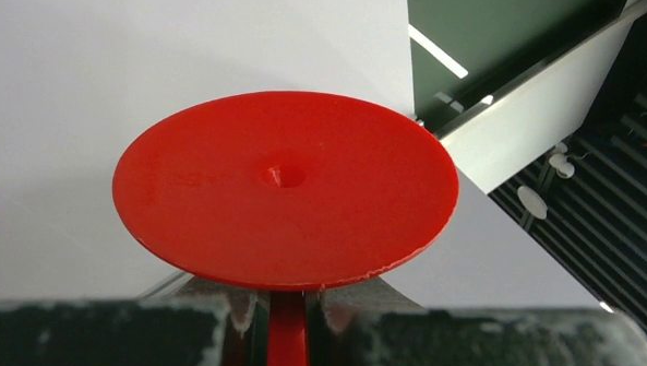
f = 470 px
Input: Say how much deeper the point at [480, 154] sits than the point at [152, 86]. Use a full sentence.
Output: The offset in depth of the point at [480, 154] relative to the point at [152, 86] is 49.9 inches.
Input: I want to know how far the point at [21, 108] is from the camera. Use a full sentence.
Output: The z-distance from the camera to the point at [21, 108] is 22.1 inches.
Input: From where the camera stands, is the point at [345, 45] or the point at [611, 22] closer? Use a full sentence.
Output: Looking at the point at [345, 45] and the point at [611, 22], what sits nearer the lens is the point at [345, 45].
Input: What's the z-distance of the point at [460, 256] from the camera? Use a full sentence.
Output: Relative to the camera, the point at [460, 256] sits at a depth of 36.6 inches.
